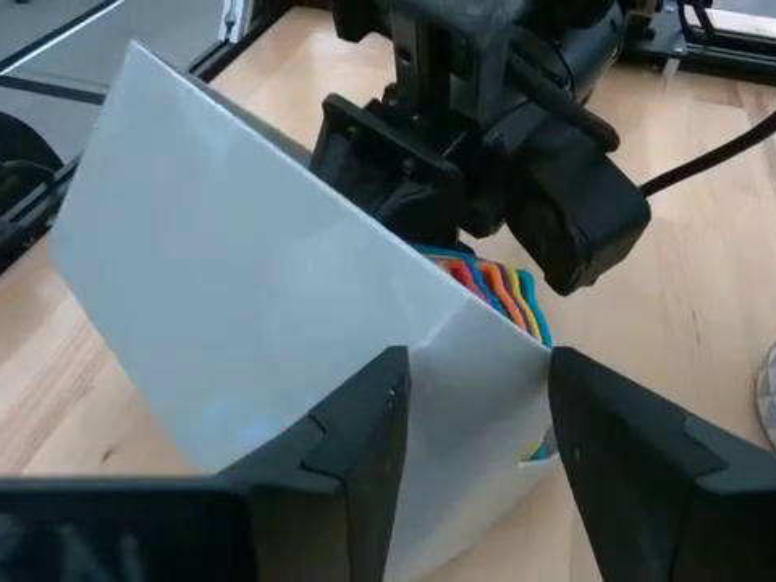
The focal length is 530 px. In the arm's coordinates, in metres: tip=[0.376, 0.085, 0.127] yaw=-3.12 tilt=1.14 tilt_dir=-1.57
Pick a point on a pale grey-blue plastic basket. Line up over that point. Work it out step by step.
Pale grey-blue plastic basket: pixel (275, 307)
Going straight down, the gripper lands at: (485, 378)
Error right in the picture ≈ -0.050 m
Error up in the picture ≈ 0.027 m
Picture right, in the arm's axes = (cos(yaw), sin(yaw)) = (cos(-3.12), sin(-3.12)) = (-1.000, -0.022)
Picture up, in the arm's axes = (-sin(yaw), cos(yaw)) = (0.022, -1.000)
Move = error right × picture right + error up × picture up = -0.050 × (-1.000, -0.022) + 0.027 × (0.022, -1.000) = (0.051, -0.026) m
New position = tip + move = (0.376, 0.085) + (0.051, -0.026) = (0.427, 0.059) m
Distance to move = √(0.051² + (-0.026)²) = 0.057 m
Lined up before the move (within 0.02 m)? 0.057 ≥ 0.02, so no
